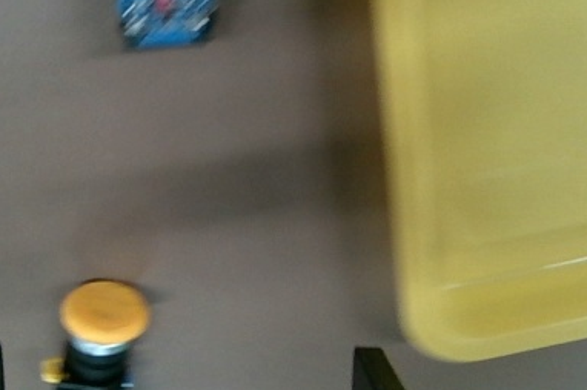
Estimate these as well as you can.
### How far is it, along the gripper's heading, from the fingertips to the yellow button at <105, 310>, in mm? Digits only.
111

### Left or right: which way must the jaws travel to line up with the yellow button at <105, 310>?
left

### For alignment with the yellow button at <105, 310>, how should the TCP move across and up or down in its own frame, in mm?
left: 43; down: 31

